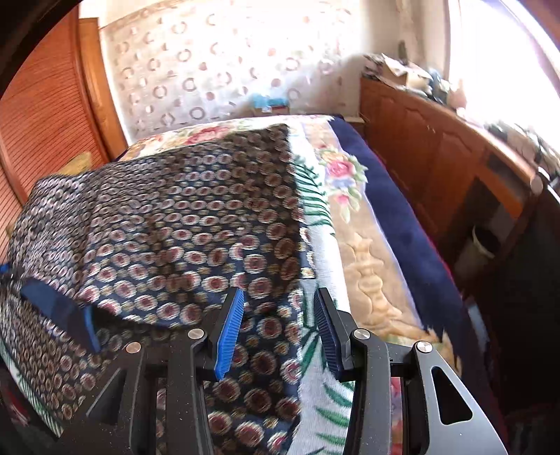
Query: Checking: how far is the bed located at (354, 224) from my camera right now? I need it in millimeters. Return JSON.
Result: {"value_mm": 533}
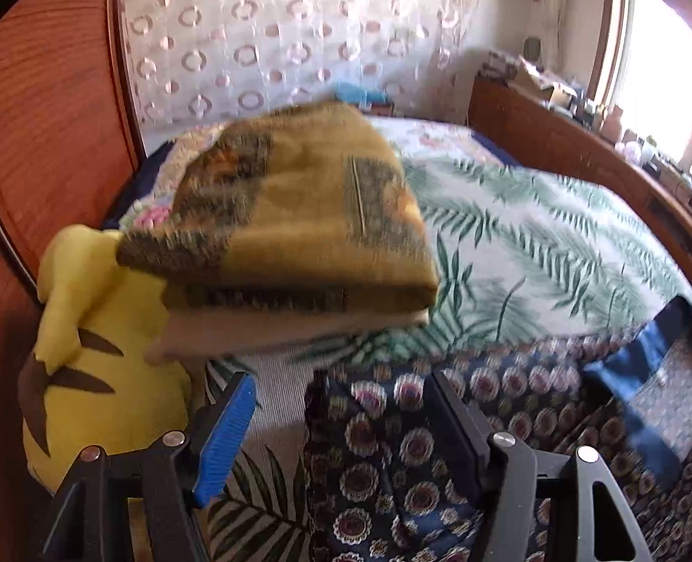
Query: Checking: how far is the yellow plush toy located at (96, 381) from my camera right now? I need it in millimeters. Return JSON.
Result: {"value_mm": 213}
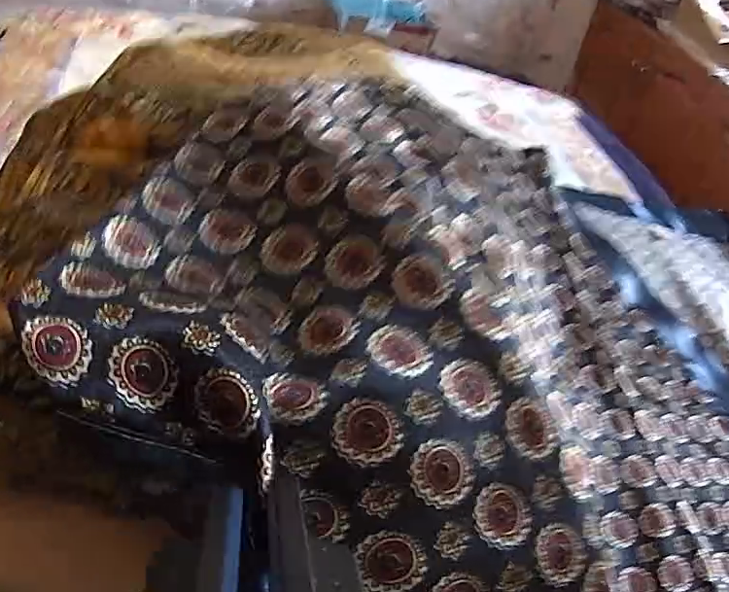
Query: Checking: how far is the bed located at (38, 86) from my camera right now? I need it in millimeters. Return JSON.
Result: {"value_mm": 762}
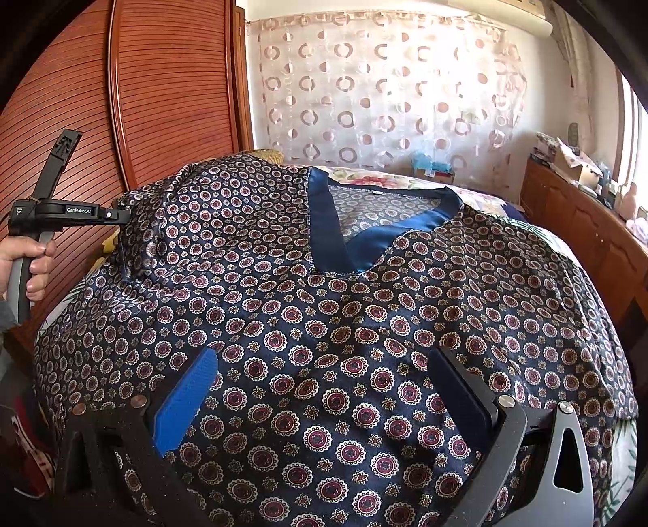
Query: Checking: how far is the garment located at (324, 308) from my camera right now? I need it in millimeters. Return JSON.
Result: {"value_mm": 176}
